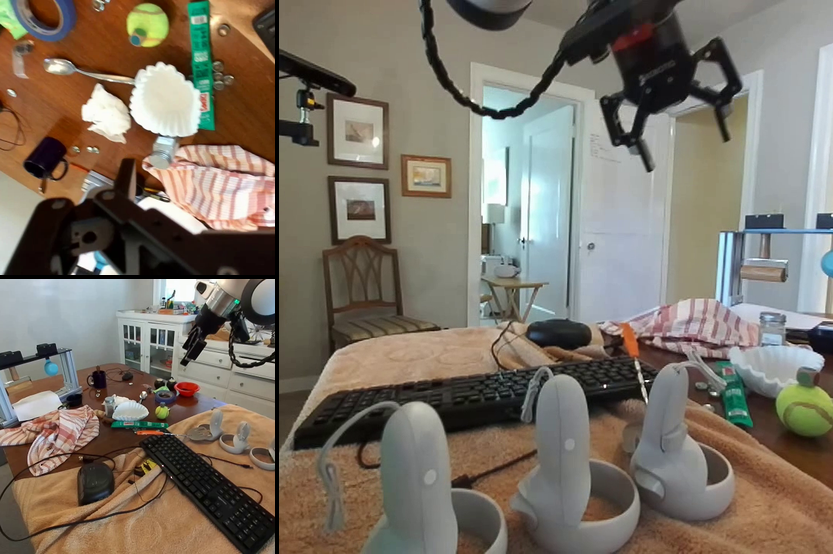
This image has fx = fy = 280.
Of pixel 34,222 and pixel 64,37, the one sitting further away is pixel 64,37.
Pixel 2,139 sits 95.5 cm from the camera.
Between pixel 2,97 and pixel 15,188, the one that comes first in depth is pixel 2,97.
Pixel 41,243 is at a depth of 8.9 cm.
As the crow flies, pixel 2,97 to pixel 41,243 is 78.3 cm.
